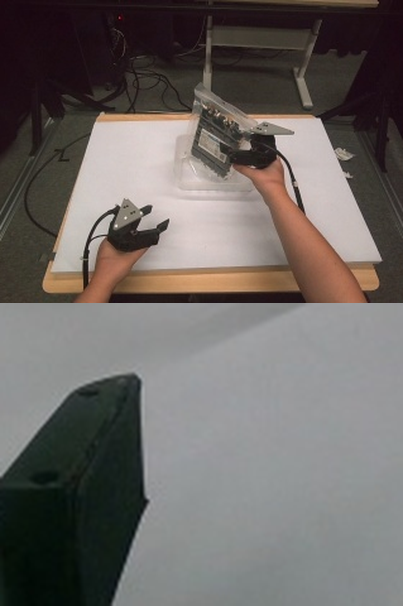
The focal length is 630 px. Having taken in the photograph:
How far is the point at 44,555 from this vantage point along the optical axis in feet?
0.24

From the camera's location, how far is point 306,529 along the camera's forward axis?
0.567 ft

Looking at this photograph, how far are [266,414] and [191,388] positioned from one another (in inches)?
1.02

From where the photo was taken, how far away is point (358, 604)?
0.16 meters

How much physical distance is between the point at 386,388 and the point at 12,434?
0.12m

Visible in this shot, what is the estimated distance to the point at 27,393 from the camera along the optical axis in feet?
0.66

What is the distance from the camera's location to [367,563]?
16.7 centimetres

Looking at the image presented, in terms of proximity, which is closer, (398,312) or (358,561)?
(358,561)

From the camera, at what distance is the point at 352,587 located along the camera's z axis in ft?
0.54

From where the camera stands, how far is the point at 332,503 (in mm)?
177

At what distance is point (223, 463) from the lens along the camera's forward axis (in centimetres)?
18.6

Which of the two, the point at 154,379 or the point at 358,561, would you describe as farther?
the point at 154,379

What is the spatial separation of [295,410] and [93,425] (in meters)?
0.12

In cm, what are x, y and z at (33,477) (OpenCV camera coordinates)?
(-1.9, 0.2, 7.3)

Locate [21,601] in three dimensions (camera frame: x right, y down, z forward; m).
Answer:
(-0.020, 0.017, 0.075)

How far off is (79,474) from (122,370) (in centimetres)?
13.7

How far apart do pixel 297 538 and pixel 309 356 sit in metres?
0.07

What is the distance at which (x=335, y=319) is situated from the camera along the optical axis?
0.22m

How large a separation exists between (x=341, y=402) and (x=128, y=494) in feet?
0.40

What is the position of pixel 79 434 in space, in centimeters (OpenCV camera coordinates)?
(-1.6, -0.3, 8.3)
